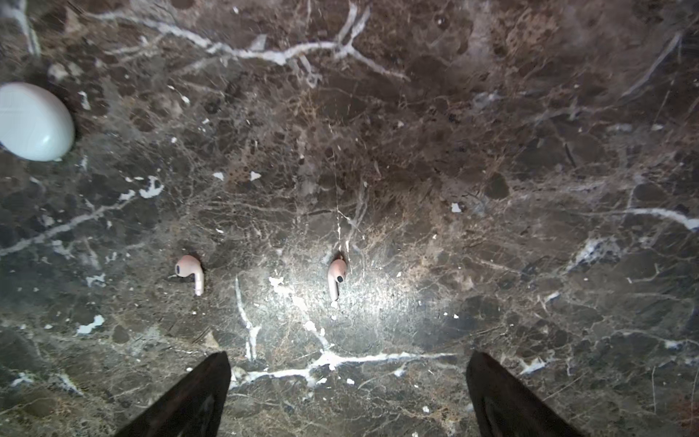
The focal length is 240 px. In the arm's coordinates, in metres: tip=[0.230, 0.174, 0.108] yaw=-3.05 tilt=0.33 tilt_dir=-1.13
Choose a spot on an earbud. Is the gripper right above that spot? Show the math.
Earbud: at (188, 267)
Spot straight below the gripper: (358, 275)
Gap right in the picture ≈ -0.131 m
Gap up in the picture ≈ 0.006 m
Picture right, in the arm's axes = (cos(yaw), sin(yaw)) = (cos(-3.05), sin(-3.05)) = (-0.996, -0.091)
Picture up, in the arm's axes = (-sin(yaw), cos(yaw)) = (0.091, -0.996)
Move = gap right * picture right + gap up * picture up = -0.131 * (-0.996, -0.091) + 0.006 * (0.091, -0.996) = (0.131, 0.006) m
Goal = tip + move = (0.230, 0.174) + (0.131, 0.006) = (0.361, 0.180) m
Length of the move = sqrt(0.131^2 + 0.006^2) = 0.131 m
Lined up (within 0.02 m)? 0.131 >= 0.02, so no
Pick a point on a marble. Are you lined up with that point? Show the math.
Marble: at (464, 144)
Spot straight below the gripper: (358, 275)
Gap right in the picture ≈ 0.073 m
Gap up in the picture ≈ 0.091 m
Picture right, in the arm's axes = (cos(yaw), sin(yaw)) = (cos(-3.05), sin(-3.05)) = (-0.996, -0.091)
Picture up, in the arm's axes = (-sin(yaw), cos(yaw)) = (0.091, -0.996)
Move = gap right * picture right + gap up * picture up = 0.073 * (-0.996, -0.091) + 0.091 * (0.091, -0.996) = (-0.064, -0.097) m
Goal = tip + move = (0.230, 0.174) + (-0.064, -0.097) = (0.166, 0.077) m
Length of the move = sqrt((-0.064)^2 + (-0.097)^2) = 0.116 m
Lined up (within 0.02 m)? 0.116 >= 0.02, so no
